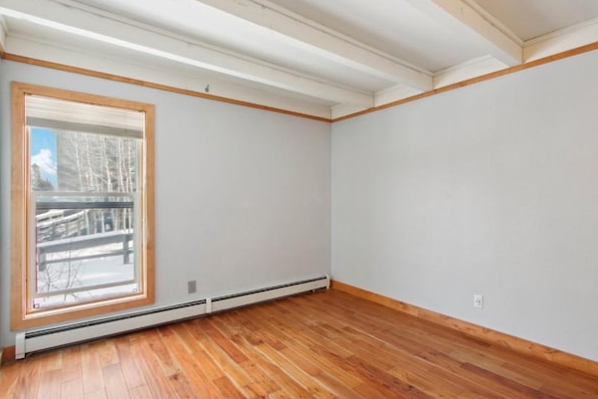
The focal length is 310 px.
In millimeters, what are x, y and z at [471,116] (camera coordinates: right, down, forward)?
(1628, -781, 2917)

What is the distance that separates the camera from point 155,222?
3.03 m

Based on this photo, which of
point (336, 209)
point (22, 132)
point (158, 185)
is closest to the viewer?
point (22, 132)

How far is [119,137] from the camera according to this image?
2927 mm

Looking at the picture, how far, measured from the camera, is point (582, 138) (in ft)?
7.54

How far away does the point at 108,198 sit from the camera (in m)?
2.89

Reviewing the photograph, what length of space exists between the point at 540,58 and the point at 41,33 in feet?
12.9

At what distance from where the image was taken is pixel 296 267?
4.07 m

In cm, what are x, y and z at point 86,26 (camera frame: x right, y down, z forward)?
(-141, -115, 203)

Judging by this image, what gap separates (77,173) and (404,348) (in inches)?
128

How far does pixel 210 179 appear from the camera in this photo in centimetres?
337

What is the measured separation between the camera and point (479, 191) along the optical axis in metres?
2.86

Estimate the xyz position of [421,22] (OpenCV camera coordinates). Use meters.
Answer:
(0.90, -1.30, 2.26)

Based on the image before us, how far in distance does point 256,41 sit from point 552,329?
10.8 feet

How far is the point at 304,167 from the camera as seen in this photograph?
13.6ft

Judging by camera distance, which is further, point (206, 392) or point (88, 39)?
point (88, 39)

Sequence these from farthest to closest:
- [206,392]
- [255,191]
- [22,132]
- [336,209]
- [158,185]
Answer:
1. [336,209]
2. [255,191]
3. [158,185]
4. [22,132]
5. [206,392]

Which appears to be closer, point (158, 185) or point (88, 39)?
point (88, 39)

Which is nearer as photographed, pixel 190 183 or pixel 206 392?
pixel 206 392

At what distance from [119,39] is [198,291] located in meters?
2.39

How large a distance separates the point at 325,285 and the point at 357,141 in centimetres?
201

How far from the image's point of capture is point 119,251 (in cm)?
297

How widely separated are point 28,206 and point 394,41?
3.30 m
